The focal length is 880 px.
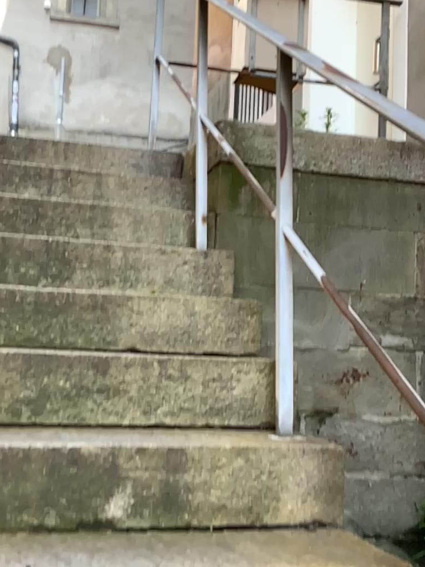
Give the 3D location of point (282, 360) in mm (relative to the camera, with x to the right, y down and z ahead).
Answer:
(159, 174, 1998)

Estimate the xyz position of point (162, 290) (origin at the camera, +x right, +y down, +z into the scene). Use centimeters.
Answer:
(-15, 2, 262)

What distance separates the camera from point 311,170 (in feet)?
10.8

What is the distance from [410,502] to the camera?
3168 millimetres

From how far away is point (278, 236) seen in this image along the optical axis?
197 cm

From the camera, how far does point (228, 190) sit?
337 cm

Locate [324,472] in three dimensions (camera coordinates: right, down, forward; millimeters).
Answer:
(238, 403, 1888)

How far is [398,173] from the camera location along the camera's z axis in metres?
3.34

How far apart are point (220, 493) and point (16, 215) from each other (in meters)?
1.43

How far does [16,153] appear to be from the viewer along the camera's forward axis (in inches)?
134

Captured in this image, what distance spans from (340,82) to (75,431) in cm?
88

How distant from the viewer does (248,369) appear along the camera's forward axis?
2.22 m

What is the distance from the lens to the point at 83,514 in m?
1.73

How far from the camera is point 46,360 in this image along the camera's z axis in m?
2.10
